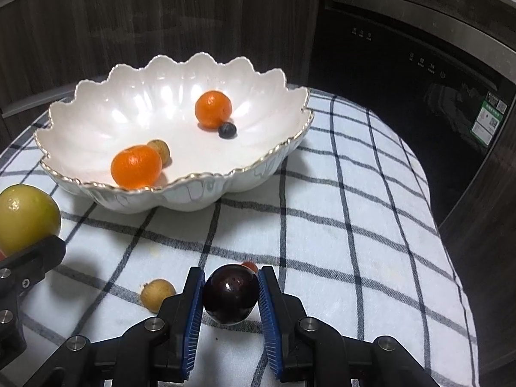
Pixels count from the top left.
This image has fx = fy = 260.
[INFO] width (the dark plum at <230, 293>): 1 inch.
[INFO] more distant: the blueberry at <227, 129> or the dark plum at <230, 293>: The blueberry.
[INFO] farther item, the small tan fruit at <158, 289> vs the white scalloped bowl at <137, 106>: The white scalloped bowl.
[INFO] point-to-point distance the small tan fruit at <158, 289>–the dark plum at <230, 293>: 3 inches.
